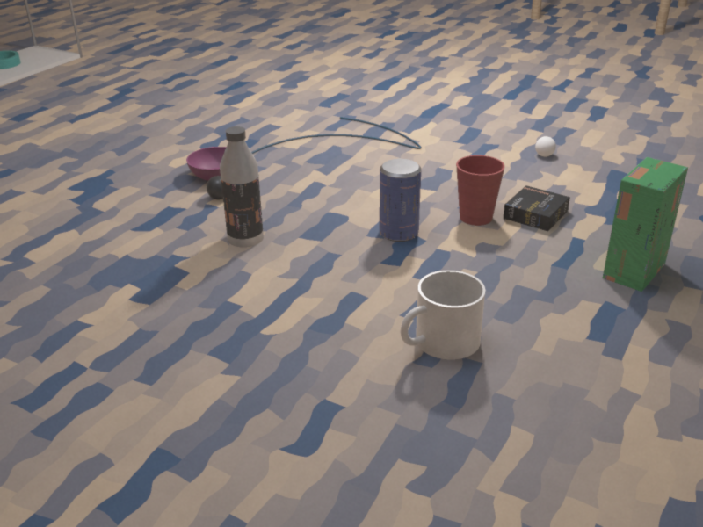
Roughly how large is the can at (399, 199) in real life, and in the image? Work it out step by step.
Actual size ≈ 13.2 cm
Edges: (399, 241), (400, 159)
Apparent size = √((400 − 399)² + (241 − 159)²) = 82 px
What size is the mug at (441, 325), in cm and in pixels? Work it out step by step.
Actual size ≈ 11.8 cm
Edges: (438, 357), (447, 271)
Apparent size = √((447 − 438)² + (357 − 271)²) = 86 px
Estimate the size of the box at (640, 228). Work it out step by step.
Actual size ≈ 18.9 cm
Edges: (627, 286), (658, 159)
Apparent size = √((658 − 627)² + (286 − 159)²) = 131 px
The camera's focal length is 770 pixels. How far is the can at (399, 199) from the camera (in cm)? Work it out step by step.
Depth = focal length × actual size / apparent size = 770 × 13.2 / 82 = 124.0 cm
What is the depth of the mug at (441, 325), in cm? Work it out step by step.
Depth = focal length × actual size / apparent size = 770 × 11.8 / 86 = 105.7 cm
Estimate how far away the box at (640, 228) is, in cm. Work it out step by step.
Depth = focal length × actual size / apparent size = 770 × 18.9 / 131 = 111.1 cm
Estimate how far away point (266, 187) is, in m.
1.444
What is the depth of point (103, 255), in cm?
124.1
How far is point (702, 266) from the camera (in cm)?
119.3
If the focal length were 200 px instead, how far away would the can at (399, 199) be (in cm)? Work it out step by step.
Depth = focal length × actual size / apparent size = 200 × 13.2 / 82 = 32.2 cm
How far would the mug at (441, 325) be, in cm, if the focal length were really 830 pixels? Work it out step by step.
Depth = focal length × actual size / apparent size = 830 × 11.8 / 86 = 113.9 cm
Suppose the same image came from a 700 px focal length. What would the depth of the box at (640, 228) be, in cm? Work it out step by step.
Depth = focal length × actual size / apparent size = 700 × 18.9 / 131 = 101.0 cm
